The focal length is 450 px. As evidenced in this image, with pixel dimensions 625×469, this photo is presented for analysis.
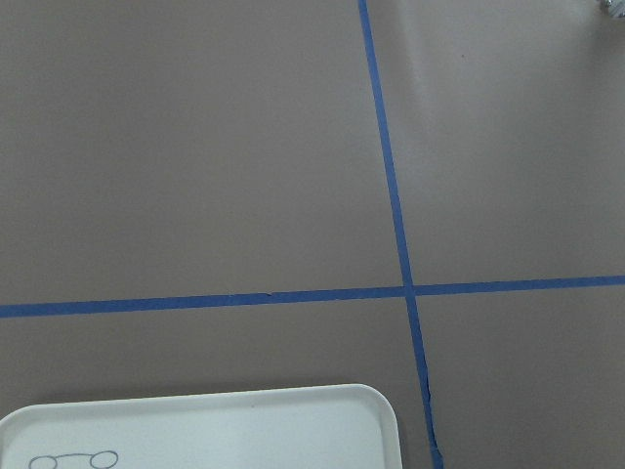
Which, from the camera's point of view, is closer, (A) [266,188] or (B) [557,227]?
(A) [266,188]

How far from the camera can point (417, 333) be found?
420 mm

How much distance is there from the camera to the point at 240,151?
44.4 centimetres

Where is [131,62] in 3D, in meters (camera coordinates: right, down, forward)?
(-0.181, -0.174, 0.451)

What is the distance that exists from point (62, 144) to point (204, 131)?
0.126 metres

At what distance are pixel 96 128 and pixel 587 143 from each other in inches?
21.42

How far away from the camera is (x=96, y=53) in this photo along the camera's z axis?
44.6 centimetres

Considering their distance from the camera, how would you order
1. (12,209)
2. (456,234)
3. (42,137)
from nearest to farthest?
(12,209)
(42,137)
(456,234)

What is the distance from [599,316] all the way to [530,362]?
0.330 ft

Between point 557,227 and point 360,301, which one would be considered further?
point 557,227

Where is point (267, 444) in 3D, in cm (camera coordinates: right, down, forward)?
(-3.7, 16.5, 36.2)

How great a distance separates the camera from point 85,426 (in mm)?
339

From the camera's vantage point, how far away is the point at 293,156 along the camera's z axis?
1.489ft

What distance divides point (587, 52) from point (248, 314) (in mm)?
561

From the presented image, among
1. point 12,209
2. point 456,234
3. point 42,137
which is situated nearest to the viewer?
point 12,209

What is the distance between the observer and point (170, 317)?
1.245 ft

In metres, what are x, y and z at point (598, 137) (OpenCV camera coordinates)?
(0.346, -0.122, 0.550)

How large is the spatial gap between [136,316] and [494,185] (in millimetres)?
383

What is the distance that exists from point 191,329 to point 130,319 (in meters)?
0.050

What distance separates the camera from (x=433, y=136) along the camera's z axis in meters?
0.499

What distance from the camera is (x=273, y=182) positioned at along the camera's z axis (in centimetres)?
44.1

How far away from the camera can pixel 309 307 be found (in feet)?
1.334

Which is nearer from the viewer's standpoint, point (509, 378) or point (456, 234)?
point (509, 378)
